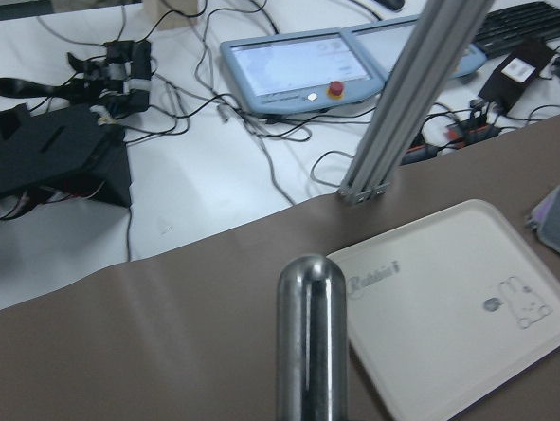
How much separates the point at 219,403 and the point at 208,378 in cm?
2.8

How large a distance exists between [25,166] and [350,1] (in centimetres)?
86.1

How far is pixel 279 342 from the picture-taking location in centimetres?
14.4

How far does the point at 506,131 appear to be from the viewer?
876 mm

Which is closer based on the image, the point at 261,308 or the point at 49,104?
the point at 261,308

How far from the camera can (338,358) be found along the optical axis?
0.445 feet

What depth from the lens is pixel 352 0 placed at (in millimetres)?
1076

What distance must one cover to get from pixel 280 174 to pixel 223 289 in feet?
0.76

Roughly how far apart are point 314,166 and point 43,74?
48.2 centimetres

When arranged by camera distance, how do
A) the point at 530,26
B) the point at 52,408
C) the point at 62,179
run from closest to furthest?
the point at 52,408 < the point at 62,179 < the point at 530,26

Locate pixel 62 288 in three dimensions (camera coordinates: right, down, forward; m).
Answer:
(-0.246, 0.089, 0.498)

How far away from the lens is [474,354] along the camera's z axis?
1.781ft

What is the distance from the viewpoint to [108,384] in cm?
44.8

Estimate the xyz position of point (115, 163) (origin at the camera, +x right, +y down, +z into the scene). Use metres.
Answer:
(-0.209, -0.059, 0.558)

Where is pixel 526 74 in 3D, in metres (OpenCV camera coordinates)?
(0.494, -0.273, 0.882)

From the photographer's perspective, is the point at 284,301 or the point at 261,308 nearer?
the point at 284,301

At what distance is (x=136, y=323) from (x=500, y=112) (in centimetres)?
81.5

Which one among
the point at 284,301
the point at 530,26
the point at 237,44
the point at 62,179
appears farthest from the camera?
the point at 530,26

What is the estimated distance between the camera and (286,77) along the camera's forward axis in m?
0.82

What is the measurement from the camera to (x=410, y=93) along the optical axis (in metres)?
0.49

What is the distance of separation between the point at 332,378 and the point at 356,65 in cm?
82.9

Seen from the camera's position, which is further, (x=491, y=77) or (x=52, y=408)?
(x=491, y=77)

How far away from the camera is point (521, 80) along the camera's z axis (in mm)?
870
